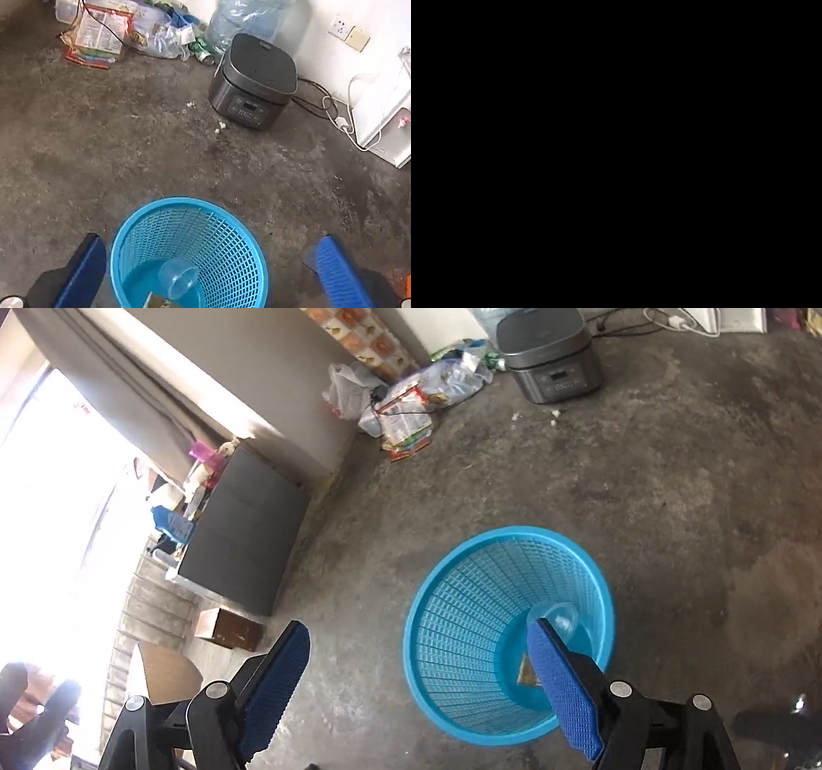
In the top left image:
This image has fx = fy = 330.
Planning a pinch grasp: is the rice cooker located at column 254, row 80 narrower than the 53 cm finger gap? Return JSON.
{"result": true}
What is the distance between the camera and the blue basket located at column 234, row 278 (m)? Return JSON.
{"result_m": 0.579}
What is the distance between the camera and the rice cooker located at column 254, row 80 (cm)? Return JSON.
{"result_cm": 91.1}
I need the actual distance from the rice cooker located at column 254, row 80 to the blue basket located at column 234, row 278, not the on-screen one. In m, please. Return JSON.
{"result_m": 0.554}
